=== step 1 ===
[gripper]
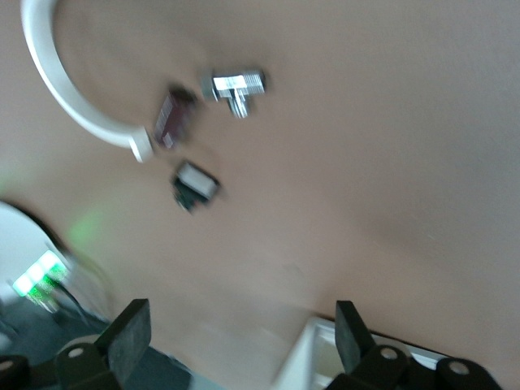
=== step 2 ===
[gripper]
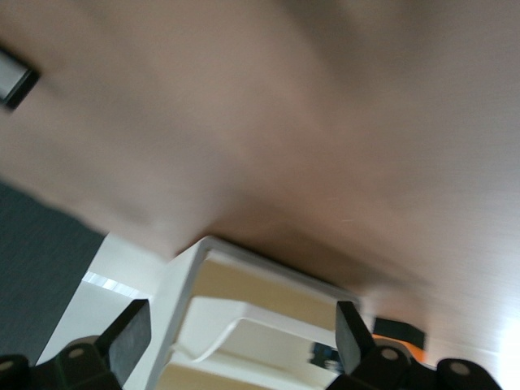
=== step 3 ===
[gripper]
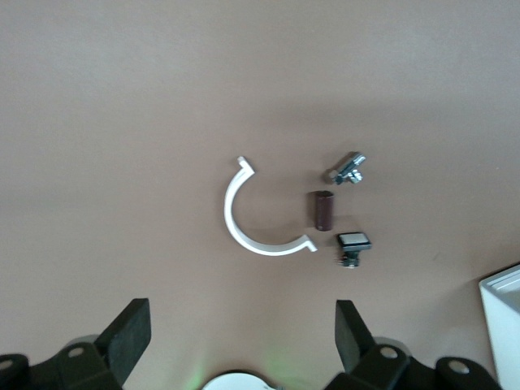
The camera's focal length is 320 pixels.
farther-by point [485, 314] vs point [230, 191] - 0.15 m.
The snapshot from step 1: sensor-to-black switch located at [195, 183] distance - 0.36 m.
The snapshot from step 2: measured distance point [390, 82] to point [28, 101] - 0.28 m.
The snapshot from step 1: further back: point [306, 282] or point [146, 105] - Point [306, 282].
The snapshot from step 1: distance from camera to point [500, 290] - 0.38 m.
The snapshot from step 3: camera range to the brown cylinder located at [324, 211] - 0.50 m.
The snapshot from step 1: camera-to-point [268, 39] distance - 0.27 m.
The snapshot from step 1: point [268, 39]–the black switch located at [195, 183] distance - 0.17 m.
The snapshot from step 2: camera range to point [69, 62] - 0.19 m.
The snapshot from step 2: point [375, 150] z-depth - 0.17 m.
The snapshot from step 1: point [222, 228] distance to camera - 0.43 m.
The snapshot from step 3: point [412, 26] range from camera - 0.44 m.
